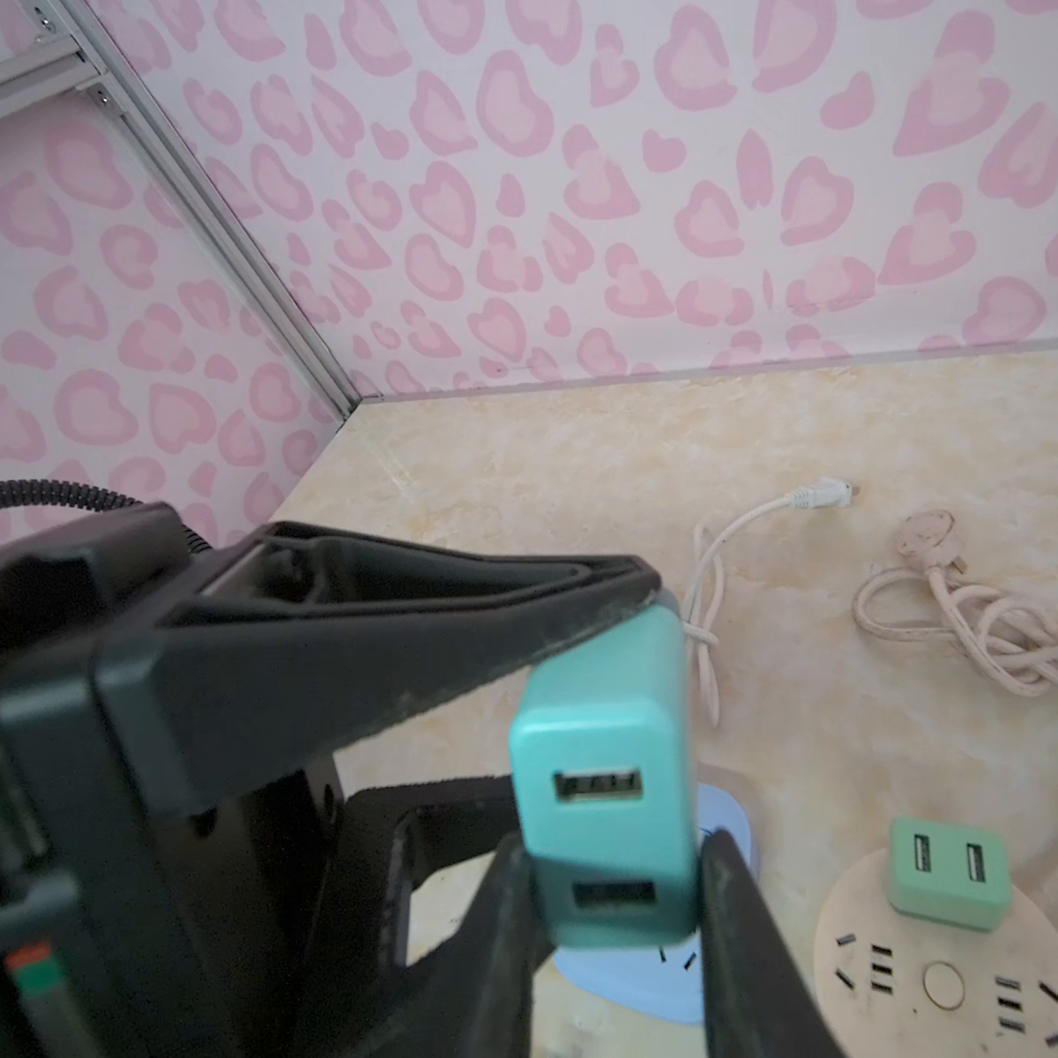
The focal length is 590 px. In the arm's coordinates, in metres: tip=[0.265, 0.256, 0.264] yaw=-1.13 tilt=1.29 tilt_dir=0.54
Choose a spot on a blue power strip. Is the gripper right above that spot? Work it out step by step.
Blue power strip: at (650, 990)
Going straight down, the gripper lands at: (604, 870)
Offset right in the picture: about -0.057 m, after correcting for the viewing angle (in raw pixels, the point is right of the landing spot)
Offset up in the picture: about 0.026 m, after correcting for the viewing angle (in raw pixels, the point is below the landing spot)
Picture right, in the arm's axes = (cos(yaw), sin(yaw)) = (cos(-1.13), sin(-1.13)) = (0.427, -0.904)
Picture up, in the arm's axes = (-sin(yaw), cos(yaw)) = (0.904, 0.427)
Move = offset right * picture right + offset up * picture up = -0.057 * (0.427, -0.904) + 0.026 * (0.904, 0.427) = (-0.001, 0.063) m
Target = tip + move = (0.265, 0.256) + (-0.001, 0.063) = (0.264, 0.319) m
Distance to move = sqrt((-0.001)^2 + 0.063^2) = 0.063 m
Lined up (within 0.02 m)? 0.063 >= 0.02, so no
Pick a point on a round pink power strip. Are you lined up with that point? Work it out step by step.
Round pink power strip: at (952, 971)
Going straight down, the gripper lands at: (604, 870)
Offset right in the picture: about 0.071 m
Offset up in the picture: about 0.023 m, after correcting for the viewing angle (in raw pixels, the point is below the landing spot)
Picture right, in the arm's axes = (cos(yaw), sin(yaw)) = (cos(-1.13), sin(-1.13)) = (0.427, -0.904)
Picture up, in the arm's axes = (-sin(yaw), cos(yaw)) = (0.904, 0.427)
Move = offset right * picture right + offset up * picture up = 0.071 * (0.427, -0.904) + 0.023 * (0.904, 0.427) = (0.051, -0.054) m
Target = tip + move = (0.265, 0.256) + (0.051, -0.054) = (0.316, 0.202) m
Distance to move = sqrt(0.051^2 + (-0.054)^2) = 0.074 m
Lined up (within 0.02 m)? 0.074 >= 0.02, so no
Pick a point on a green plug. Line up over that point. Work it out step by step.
Green plug: at (949, 871)
Going straight down, the gripper lands at: (604, 870)
Offset right in the picture: about 0.076 m
Offset up in the picture: about 0.044 m
Picture right, in the arm's axes = (cos(yaw), sin(yaw)) = (cos(-1.13), sin(-1.13)) = (0.427, -0.904)
Picture up, in the arm's axes = (-sin(yaw), cos(yaw)) = (0.904, 0.427)
Move = offset right * picture right + offset up * picture up = 0.076 * (0.427, -0.904) + 0.044 * (0.904, 0.427) = (0.072, -0.050) m
Target = tip + move = (0.265, 0.256) + (0.072, -0.050) = (0.337, 0.206) m
Distance to move = sqrt(0.072^2 + (-0.050)^2) = 0.088 m
Lined up before the move (within 0.02 m)? 0.088 >= 0.02, so no
